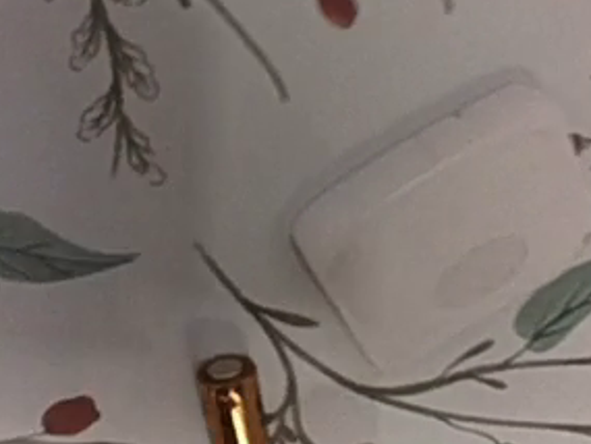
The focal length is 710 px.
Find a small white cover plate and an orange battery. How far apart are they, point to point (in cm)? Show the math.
Small white cover plate: at (436, 237), depth ≈ 11.9 cm
Orange battery: at (229, 378), depth ≈ 11.2 cm
Offset across the image ≈ 4.2 cm
Depth offset = 11.9 − 11.2 = 0.7 cm
Total distance = √(offset across the image² + depth offset²) = √(4.2² + 0.7²) = 4.3 cm
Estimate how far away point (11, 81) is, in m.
0.102
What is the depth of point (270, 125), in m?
0.111
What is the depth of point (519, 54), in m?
0.117
